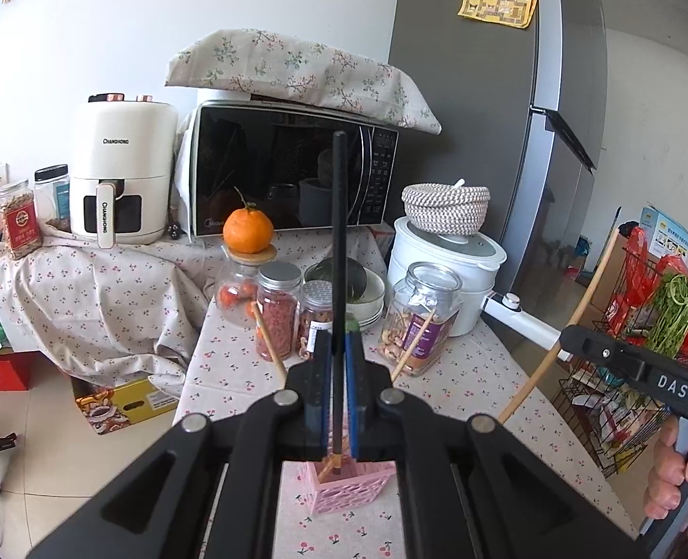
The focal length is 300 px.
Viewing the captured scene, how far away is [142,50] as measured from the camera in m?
0.442

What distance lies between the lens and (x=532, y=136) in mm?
509

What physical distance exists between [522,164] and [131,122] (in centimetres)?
81.6

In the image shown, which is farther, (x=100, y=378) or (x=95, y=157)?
(x=100, y=378)

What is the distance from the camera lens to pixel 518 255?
1.992ft

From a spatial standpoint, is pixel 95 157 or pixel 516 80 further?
pixel 516 80

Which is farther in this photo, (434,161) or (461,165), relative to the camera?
(434,161)

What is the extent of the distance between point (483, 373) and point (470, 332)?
123 millimetres

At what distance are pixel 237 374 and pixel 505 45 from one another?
911mm

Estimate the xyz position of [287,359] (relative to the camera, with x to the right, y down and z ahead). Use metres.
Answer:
(-0.087, 0.126, 0.443)

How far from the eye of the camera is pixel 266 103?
444 millimetres

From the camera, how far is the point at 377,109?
53.8cm

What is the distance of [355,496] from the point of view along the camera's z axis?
22.9 centimetres

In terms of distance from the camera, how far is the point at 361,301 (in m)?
0.515

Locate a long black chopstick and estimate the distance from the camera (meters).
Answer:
[337,253], 0.112 meters

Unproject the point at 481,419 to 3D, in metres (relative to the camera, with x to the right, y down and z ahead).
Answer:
(0.036, 0.037, 0.065)

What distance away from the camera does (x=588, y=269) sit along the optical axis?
1990 mm

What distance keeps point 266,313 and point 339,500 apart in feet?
0.839

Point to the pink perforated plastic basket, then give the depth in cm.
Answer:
(350, 485), 19.7 cm

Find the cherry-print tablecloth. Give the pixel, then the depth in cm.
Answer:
[470, 396], 42.1 cm
